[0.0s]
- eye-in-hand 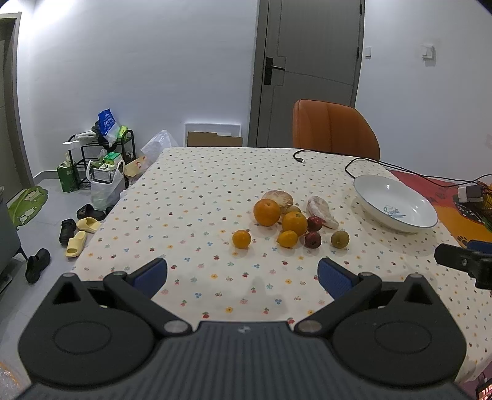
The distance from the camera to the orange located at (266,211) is thirty-three centimetres.
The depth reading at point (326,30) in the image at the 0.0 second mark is one hundred thirty-two centimetres.
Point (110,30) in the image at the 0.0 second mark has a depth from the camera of one hundred twenty-two centimetres.
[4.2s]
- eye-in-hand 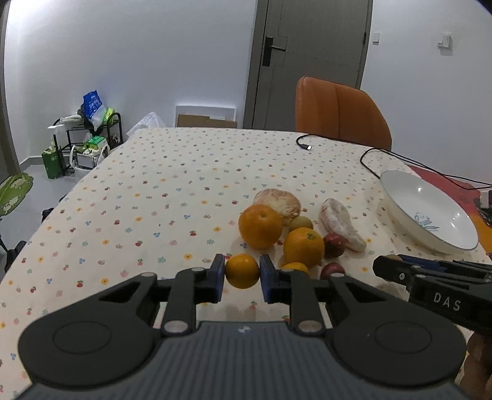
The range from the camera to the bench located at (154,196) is twenty-seven centimetres.
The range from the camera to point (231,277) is thirteen centimetres.
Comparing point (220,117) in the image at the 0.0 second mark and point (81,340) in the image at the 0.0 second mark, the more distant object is point (220,117) in the image at the 0.0 second mark.
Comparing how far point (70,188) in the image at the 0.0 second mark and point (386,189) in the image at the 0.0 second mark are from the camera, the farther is point (70,188) in the image at the 0.0 second mark.
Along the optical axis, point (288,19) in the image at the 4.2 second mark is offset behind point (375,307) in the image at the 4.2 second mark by one hundred twelve centimetres.
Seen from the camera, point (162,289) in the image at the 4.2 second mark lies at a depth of nine centimetres.
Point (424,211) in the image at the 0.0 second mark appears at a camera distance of thirty-eight centimetres.
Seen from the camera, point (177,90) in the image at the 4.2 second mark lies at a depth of one hundred forty-six centimetres.
